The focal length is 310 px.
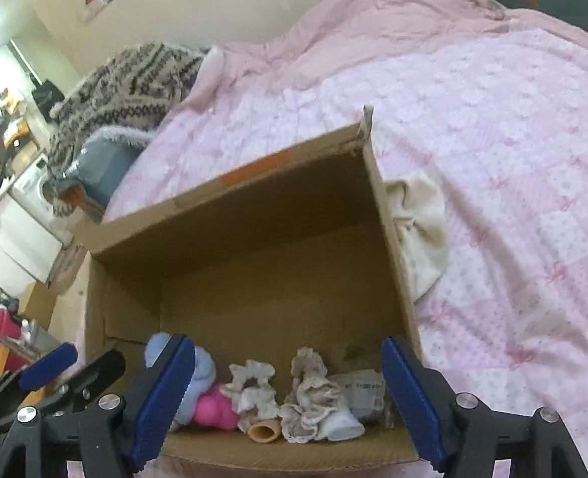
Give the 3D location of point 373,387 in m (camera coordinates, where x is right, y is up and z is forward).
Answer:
(0.060, -0.111, 0.208)

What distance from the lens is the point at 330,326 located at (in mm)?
256

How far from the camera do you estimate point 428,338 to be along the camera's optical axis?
242 mm

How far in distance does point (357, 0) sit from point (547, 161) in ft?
4.087

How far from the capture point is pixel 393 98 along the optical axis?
531 millimetres

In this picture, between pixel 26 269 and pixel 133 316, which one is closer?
pixel 133 316

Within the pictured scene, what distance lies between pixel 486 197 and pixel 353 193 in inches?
7.13

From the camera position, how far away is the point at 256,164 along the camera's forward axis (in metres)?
0.395

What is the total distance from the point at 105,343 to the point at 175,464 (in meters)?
0.144

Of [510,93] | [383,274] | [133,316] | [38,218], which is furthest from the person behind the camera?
[38,218]

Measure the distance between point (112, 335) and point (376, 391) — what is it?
25.7cm

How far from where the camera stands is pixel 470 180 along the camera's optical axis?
320 mm

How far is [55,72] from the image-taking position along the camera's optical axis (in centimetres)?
223.4

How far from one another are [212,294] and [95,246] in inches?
5.53

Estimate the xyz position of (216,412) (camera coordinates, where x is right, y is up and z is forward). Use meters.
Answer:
(-0.068, -0.151, 0.235)

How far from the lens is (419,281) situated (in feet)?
0.868

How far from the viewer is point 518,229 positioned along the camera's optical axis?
0.834ft

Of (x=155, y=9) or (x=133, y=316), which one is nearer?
(x=133, y=316)

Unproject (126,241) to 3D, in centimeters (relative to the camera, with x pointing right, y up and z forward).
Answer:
(-15.5, 0.0, 25.7)

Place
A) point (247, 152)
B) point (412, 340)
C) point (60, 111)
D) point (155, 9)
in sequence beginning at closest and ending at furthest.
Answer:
1. point (412, 340)
2. point (247, 152)
3. point (60, 111)
4. point (155, 9)

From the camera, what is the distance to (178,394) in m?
0.090

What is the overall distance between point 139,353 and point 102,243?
0.420ft

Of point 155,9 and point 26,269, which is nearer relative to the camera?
point 155,9
